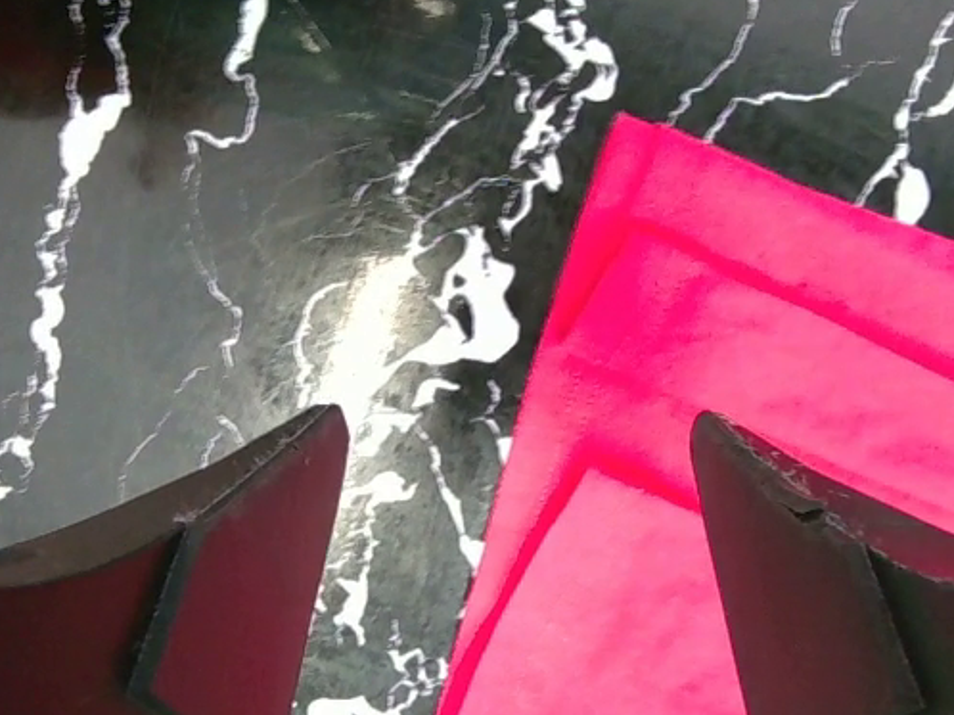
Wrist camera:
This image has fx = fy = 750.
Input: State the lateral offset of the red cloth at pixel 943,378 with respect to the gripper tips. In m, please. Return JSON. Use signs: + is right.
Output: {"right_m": 0.125}
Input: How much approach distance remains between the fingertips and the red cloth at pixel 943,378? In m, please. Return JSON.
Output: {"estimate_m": 0.053}
